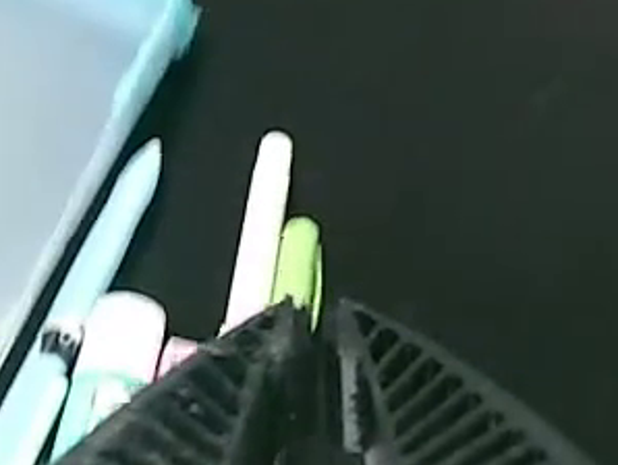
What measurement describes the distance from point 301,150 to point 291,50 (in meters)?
0.044

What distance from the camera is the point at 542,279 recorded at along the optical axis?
0.315m

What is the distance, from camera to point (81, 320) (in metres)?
0.256

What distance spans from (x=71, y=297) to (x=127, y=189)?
3.9 centimetres

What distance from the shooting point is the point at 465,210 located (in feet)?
1.051

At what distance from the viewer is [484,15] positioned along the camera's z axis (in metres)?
0.379

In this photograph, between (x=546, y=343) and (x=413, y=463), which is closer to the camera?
(x=413, y=463)

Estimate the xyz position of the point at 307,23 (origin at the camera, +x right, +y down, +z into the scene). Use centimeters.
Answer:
(-0.1, -7.7, 34.5)

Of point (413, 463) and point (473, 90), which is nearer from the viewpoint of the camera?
point (413, 463)

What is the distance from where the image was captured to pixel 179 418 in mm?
103

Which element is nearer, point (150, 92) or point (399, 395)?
point (399, 395)

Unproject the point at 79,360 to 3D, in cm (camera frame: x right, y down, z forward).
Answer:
(-5.8, 3.2, 24.7)

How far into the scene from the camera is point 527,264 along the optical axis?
1.038 ft

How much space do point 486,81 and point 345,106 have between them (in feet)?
0.211

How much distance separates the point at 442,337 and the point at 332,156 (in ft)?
0.234

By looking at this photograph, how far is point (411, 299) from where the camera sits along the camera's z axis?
0.295 metres

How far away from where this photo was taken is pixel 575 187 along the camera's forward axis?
0.342 m

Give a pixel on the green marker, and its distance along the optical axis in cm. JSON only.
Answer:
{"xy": [295, 264], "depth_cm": 28.2}
